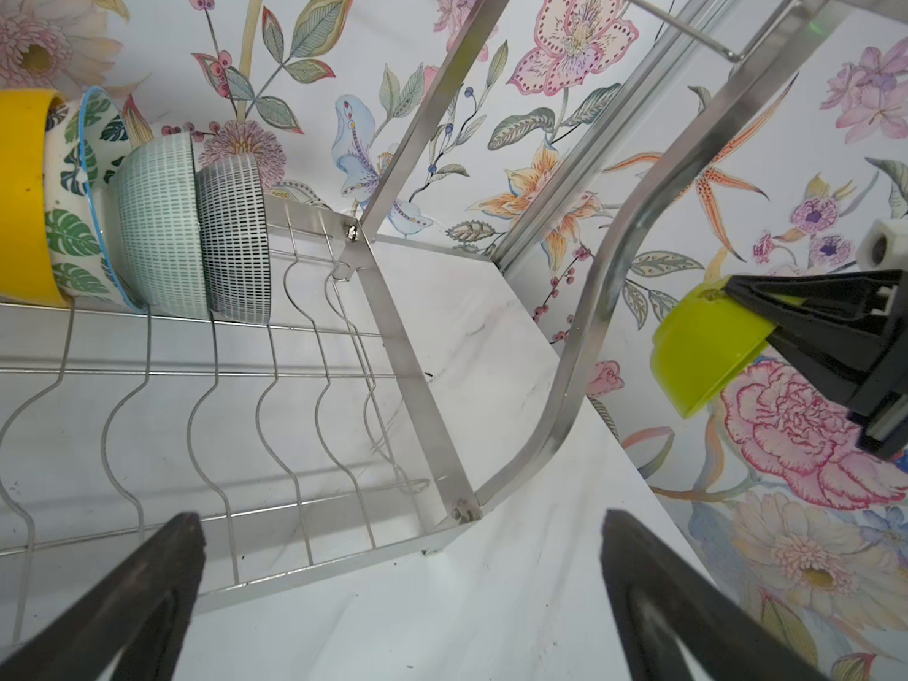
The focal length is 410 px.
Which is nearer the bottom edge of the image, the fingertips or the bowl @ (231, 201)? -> the fingertips
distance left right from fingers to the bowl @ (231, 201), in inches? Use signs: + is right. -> -3.9
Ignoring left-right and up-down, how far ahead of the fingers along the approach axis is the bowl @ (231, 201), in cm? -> 17.6
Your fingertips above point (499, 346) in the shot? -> no
